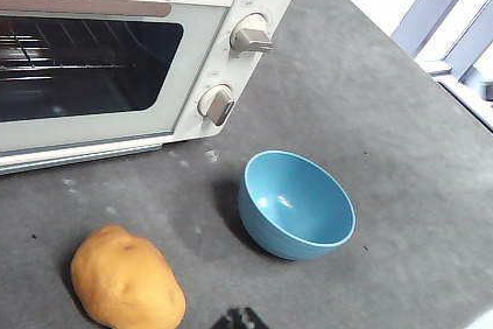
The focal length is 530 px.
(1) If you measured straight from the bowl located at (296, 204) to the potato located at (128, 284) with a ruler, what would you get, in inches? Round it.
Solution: about 10 in
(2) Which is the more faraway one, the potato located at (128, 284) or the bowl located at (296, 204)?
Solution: the bowl
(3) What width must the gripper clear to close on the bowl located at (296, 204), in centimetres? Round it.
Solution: about 12 cm
